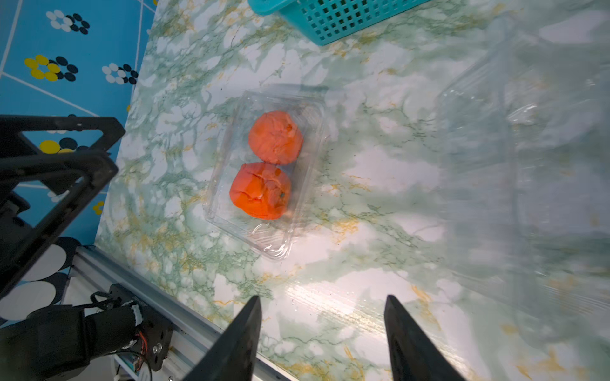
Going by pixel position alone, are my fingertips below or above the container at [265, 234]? Below
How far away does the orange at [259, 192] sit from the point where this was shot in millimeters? 248
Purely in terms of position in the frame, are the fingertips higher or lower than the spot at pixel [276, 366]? Higher
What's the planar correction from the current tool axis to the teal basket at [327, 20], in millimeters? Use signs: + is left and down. (-11, -141)
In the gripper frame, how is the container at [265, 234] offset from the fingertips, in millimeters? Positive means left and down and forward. (73, 104, 179)
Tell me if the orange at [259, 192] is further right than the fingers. No
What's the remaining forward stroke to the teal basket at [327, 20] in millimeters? 255
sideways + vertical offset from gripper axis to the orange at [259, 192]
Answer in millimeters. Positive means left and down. (67, 29)
